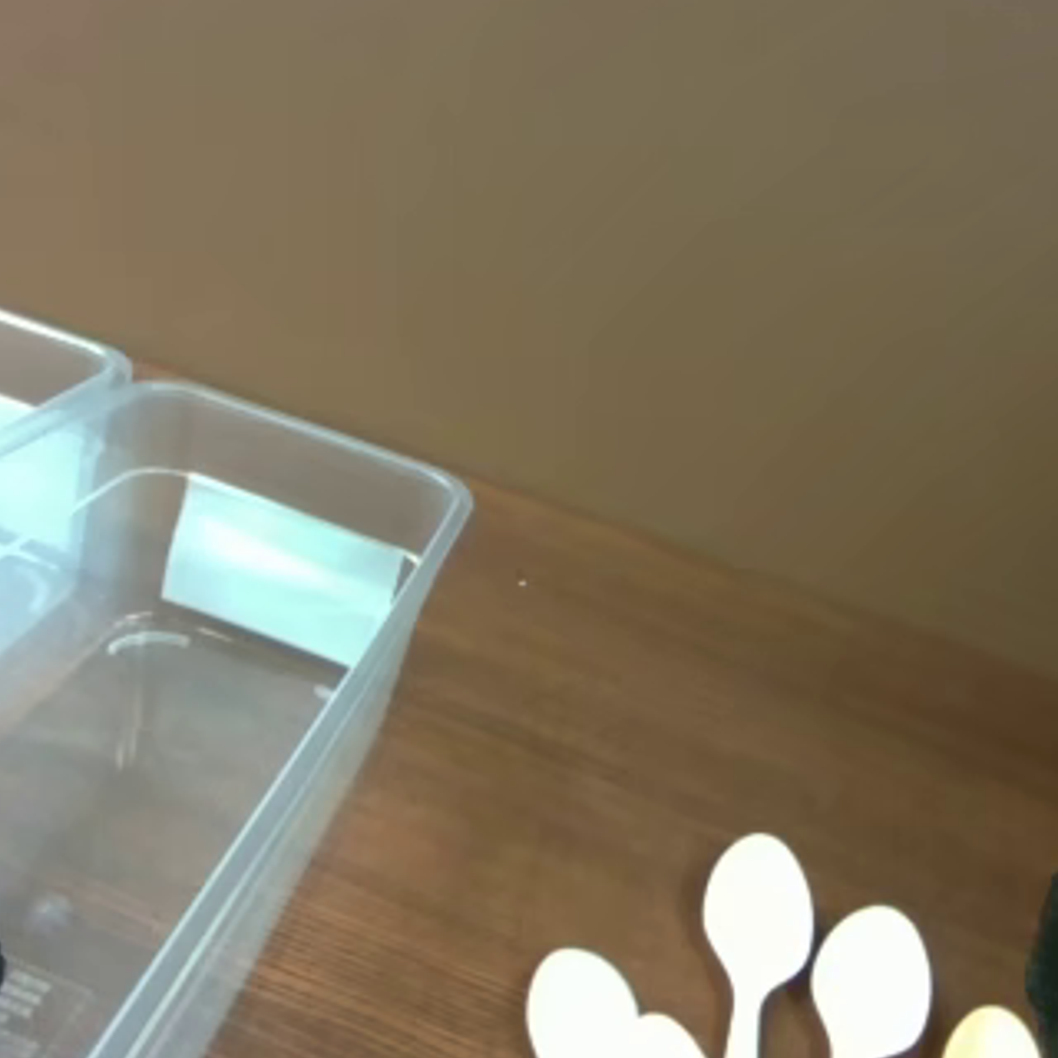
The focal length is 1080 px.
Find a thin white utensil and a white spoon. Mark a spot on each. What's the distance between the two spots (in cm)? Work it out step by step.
Thin white utensil: pixel (583, 1010), depth: about 31.8 cm
White spoon: pixel (871, 986), depth: about 34.9 cm
Gap across the image: about 9.7 cm
Depth gap = 34.9 - 31.8 = 3.1 cm
Straight-line distance = sqrt(gap across the image^2 + depth gap^2) = sqrt(9.7^2 + 3.1^2) = 10.2 cm
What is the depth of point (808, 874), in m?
0.404
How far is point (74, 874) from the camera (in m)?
0.312
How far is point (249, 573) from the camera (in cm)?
41.6
